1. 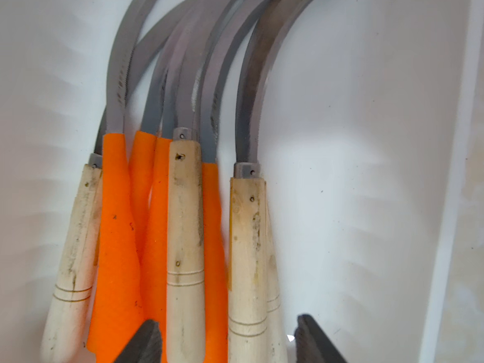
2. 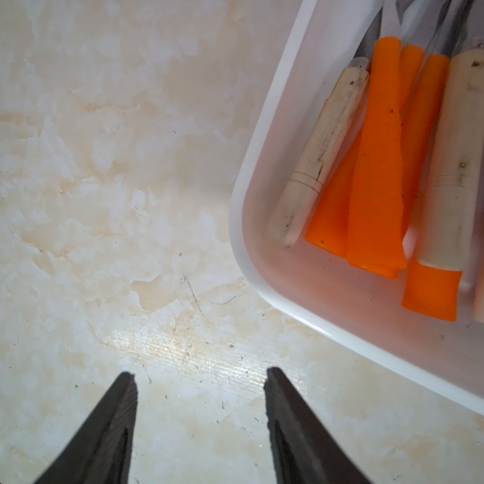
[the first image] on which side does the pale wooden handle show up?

Left.

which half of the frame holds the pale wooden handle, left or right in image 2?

Right.

